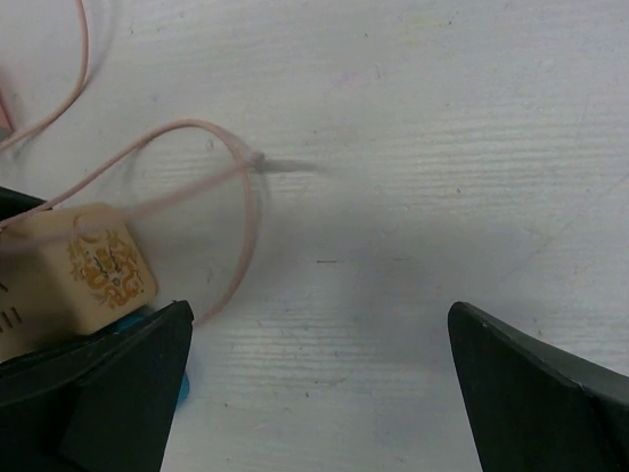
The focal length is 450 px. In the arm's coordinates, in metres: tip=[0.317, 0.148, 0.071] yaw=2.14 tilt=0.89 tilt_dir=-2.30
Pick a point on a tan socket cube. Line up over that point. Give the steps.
Tan socket cube: at (52, 293)
Going straight down, the gripper lands at: (361, 295)
Gap right in the picture ≈ -0.119 m
Gap up in the picture ≈ 0.001 m
Picture right, in the arm's axes = (cos(yaw), sin(yaw)) = (cos(2.14), sin(2.14)) = (-0.539, 0.842)
Picture up, in the arm's axes = (-sin(yaw), cos(yaw)) = (-0.842, -0.539)
Move = gap right × picture right + gap up × picture up = -0.119 × (-0.539, 0.842) + 0.001 × (-0.842, -0.539) = (0.063, -0.101) m
Target = tip + move = (0.317, 0.148) + (0.063, -0.101) = (0.380, 0.047) m
Length of the move = √(0.063² + (-0.101)²) = 0.119 m
Lined up before moving (within 0.02 m)? 0.119 ≥ 0.02, so no
